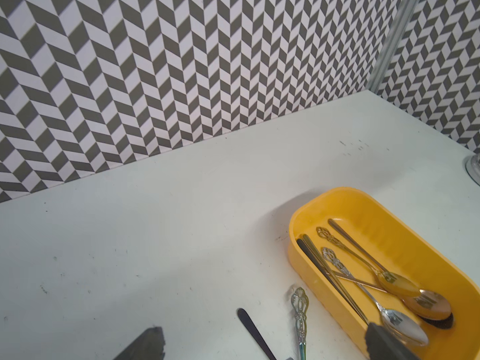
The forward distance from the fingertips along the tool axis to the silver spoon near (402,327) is 130 millimetres.
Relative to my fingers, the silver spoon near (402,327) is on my right.
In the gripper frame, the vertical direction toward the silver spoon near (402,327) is down.
